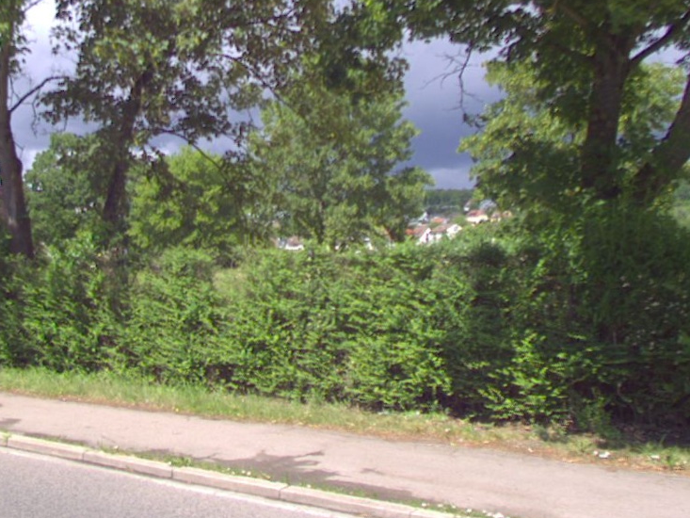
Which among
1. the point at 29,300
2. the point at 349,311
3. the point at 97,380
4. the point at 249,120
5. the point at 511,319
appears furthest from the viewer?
the point at 249,120

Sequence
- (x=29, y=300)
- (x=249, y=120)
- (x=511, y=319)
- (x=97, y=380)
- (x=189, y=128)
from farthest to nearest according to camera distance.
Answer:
(x=249, y=120), (x=189, y=128), (x=29, y=300), (x=97, y=380), (x=511, y=319)

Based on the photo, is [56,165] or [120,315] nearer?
[120,315]

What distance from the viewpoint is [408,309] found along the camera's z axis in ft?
33.9

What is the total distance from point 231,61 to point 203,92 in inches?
28.1

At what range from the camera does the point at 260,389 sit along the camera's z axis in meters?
11.5

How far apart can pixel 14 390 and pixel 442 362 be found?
17.7ft

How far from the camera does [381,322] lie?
10523mm

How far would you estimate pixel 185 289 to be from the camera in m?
12.0

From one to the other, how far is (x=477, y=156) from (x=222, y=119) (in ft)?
86.2

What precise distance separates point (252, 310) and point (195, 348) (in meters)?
1.13

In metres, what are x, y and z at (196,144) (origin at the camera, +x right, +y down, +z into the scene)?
(-2.58, -1.91, 16.02)

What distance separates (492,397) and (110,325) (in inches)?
215

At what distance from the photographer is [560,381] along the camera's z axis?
9607 millimetres

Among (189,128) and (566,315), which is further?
(189,128)

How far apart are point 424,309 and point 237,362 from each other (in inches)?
101

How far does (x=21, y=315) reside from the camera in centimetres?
1385

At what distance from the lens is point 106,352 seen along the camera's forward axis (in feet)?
42.3

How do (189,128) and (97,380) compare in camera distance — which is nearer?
(97,380)

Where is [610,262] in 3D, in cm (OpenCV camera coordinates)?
(237, 3, 927)

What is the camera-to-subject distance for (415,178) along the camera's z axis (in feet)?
186

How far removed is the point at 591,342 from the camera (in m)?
9.43

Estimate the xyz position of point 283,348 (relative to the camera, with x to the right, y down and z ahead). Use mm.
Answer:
(-748, 1040, 11244)
